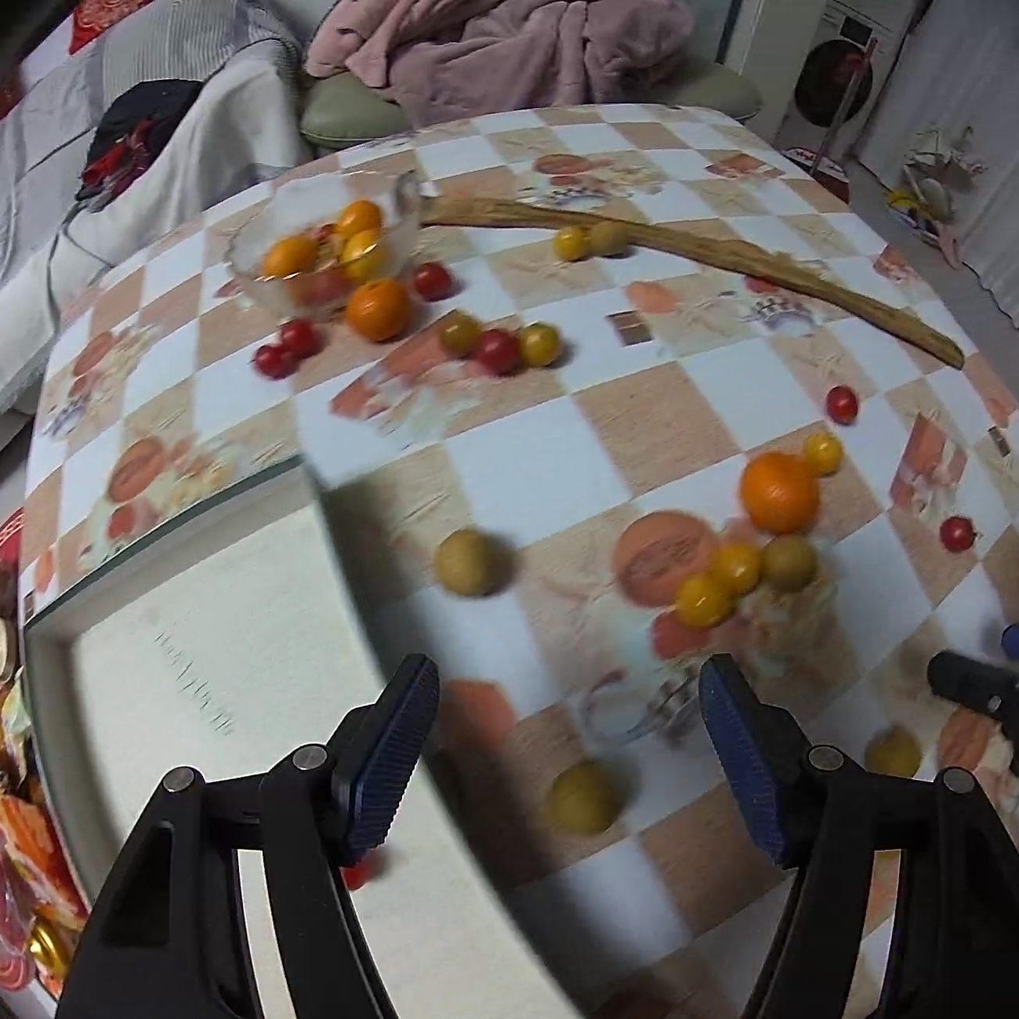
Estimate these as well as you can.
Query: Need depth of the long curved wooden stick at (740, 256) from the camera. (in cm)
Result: 28.2
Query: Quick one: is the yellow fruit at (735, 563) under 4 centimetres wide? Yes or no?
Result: Yes.
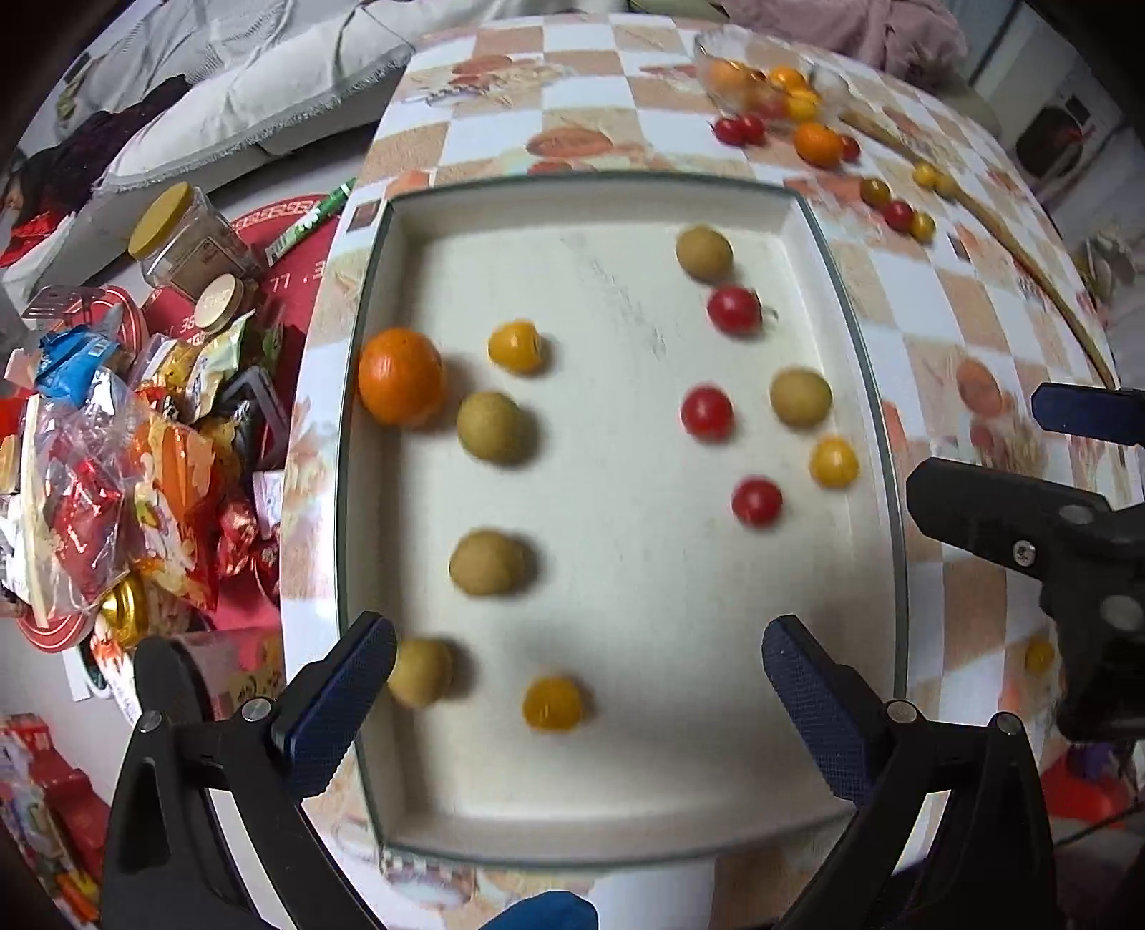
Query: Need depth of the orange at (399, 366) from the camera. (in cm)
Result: 14.7
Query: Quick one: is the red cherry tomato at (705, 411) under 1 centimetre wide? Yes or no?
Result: No.
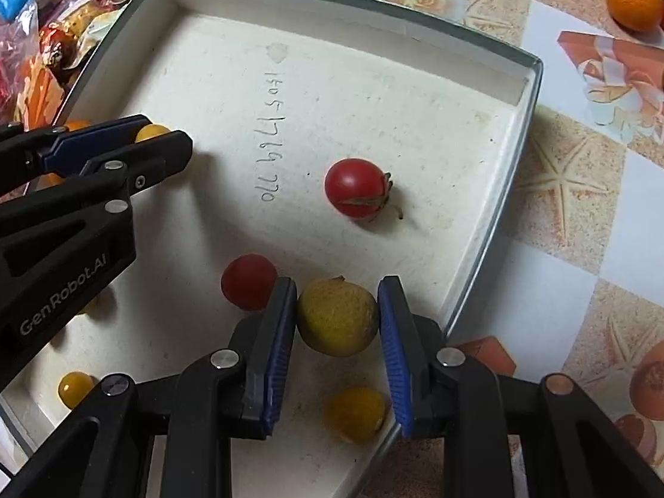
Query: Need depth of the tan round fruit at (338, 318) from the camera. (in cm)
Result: 10.8
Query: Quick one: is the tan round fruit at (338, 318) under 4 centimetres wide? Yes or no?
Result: Yes.
